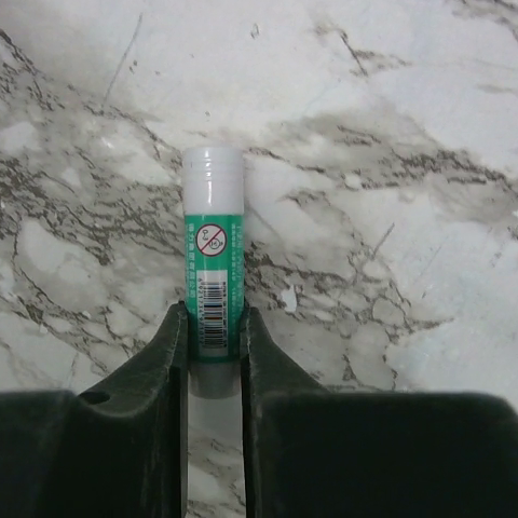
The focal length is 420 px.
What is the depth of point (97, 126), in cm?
14.9
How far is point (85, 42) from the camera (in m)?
0.146
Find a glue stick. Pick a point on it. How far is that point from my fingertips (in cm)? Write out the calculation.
Where the fingertips would meet: pixel (223, 317), depth ≈ 14.9 cm
Glue stick: pixel (213, 169), depth ≈ 13.2 cm
Ahead = object depth - fingertip depth = 13.2 - 14.9 = -1.7 cm
Right of the fingertips ≈ -0.2 cm
Down from the fingertips ≈ -4.8 cm
Total distance = sqrt(ahead^2 + right^2 + down^2) = sqrt((-1.7)^2 + (-0.2)^2 + (-4.8)^2) = 5.1 cm
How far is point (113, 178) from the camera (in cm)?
15.1
